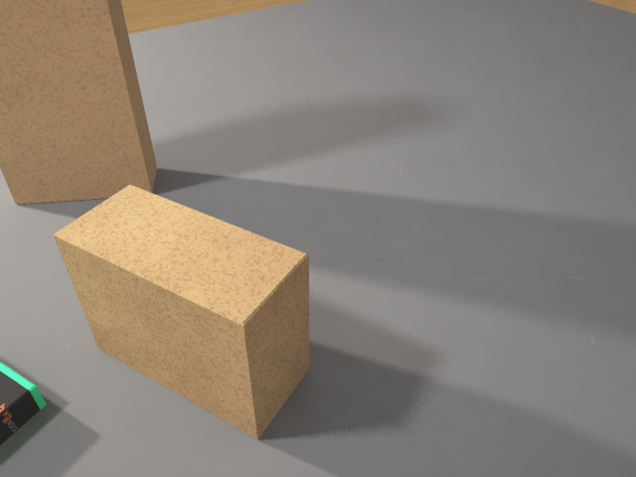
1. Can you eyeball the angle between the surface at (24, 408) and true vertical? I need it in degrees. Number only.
0
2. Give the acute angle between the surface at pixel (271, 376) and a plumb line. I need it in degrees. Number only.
0
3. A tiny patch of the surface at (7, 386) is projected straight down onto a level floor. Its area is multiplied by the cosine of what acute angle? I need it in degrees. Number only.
0
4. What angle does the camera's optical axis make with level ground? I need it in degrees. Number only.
40
